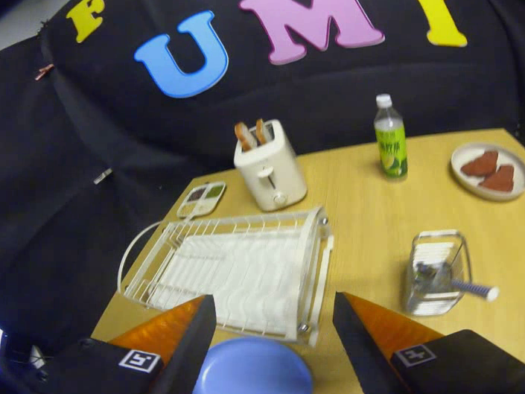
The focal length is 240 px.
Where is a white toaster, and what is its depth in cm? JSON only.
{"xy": [266, 164], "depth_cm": 48.9}
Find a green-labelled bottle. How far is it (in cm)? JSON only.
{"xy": [389, 122], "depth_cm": 41.1}
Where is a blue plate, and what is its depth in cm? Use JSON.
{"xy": [253, 384], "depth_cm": 25.6}
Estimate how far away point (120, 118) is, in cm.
78.4
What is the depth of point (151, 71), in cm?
62.8
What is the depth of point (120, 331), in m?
0.42
